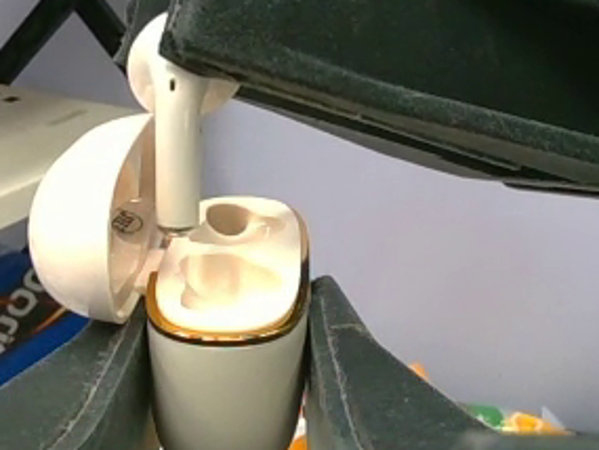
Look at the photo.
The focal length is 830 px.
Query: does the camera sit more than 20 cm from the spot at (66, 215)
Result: No
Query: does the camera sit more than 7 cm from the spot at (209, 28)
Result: Yes
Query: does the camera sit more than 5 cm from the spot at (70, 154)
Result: Yes
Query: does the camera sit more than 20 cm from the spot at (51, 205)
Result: No
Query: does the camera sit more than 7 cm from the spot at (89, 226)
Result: Yes
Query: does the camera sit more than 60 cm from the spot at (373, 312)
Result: Yes
